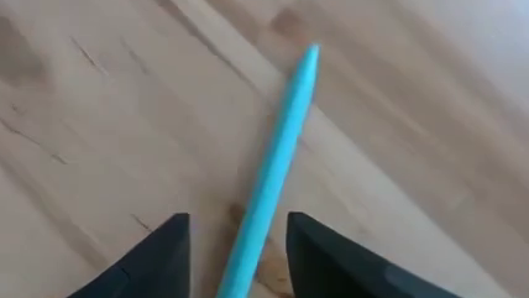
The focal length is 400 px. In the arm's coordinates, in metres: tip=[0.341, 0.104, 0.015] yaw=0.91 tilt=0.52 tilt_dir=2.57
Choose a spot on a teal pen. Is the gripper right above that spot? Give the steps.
Teal pen: at (262, 198)
Spot straight below the gripper: (240, 229)
Error right in the image ≈ 0.007 m
Error up in the image ≈ 0.011 m
Image right, in the arm's axes = (cos(yaw), sin(yaw)) = (cos(0.91), sin(0.91)) = (0.614, 0.790)
Image up, in the arm's axes = (-sin(yaw), cos(yaw)) = (-0.790, 0.614)
Move = error right × image right + error up × image up = 0.007 × (0.614, 0.790) + 0.011 × (-0.790, 0.614) = (-0.004, 0.012) m
New position = tip + move = (0.341, 0.104) + (-0.004, 0.012) = (0.337, 0.116) m
Length of the move = √((-0.004)² + 0.012²) = 0.013 m
Lined up (within 0.02 m)? 0.013 < 0.02, so yes
